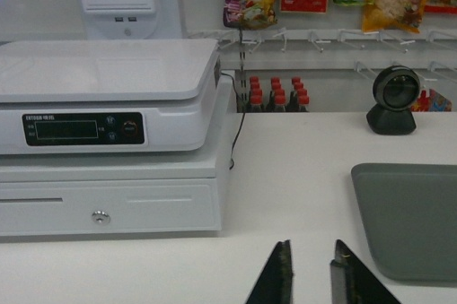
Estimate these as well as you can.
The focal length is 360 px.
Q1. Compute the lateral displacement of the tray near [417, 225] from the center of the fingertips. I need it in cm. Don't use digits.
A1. right: nineteen centimetres

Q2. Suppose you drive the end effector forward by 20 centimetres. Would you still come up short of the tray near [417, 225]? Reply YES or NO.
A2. YES

